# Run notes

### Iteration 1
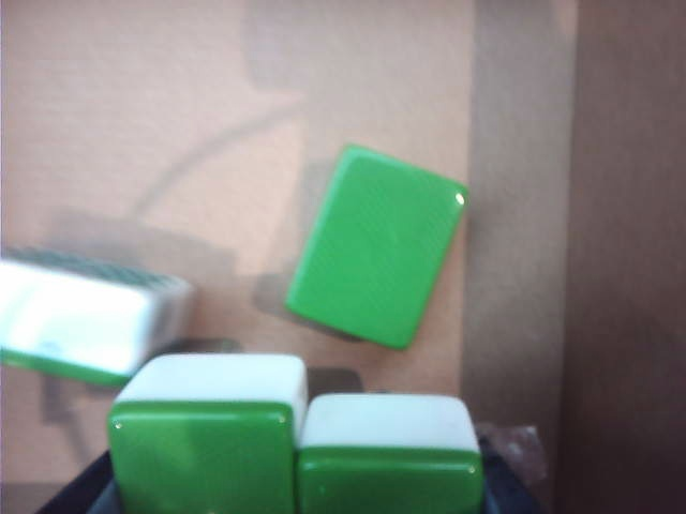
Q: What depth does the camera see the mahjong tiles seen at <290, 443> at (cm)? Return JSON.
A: {"value_cm": 8.3}

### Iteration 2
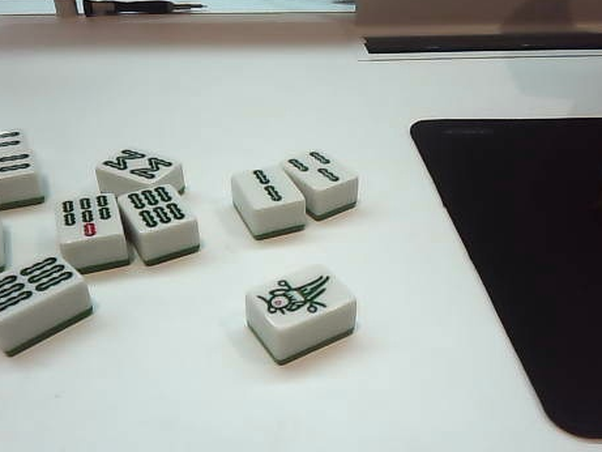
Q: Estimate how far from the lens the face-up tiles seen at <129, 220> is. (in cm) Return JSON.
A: {"value_cm": 32.0}
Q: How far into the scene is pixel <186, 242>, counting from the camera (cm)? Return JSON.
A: {"value_cm": 32.4}
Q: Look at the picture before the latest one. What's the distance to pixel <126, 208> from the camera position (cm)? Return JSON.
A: {"value_cm": 13.5}
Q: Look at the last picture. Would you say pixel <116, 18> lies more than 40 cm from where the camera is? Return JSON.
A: {"value": true}
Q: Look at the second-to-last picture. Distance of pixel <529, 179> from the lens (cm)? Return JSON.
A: {"value_cm": 14.0}
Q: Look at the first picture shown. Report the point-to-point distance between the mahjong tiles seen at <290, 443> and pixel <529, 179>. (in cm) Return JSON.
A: {"value_cm": 10.0}
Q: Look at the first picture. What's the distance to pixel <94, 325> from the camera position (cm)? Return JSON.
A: {"value_cm": 10.2}
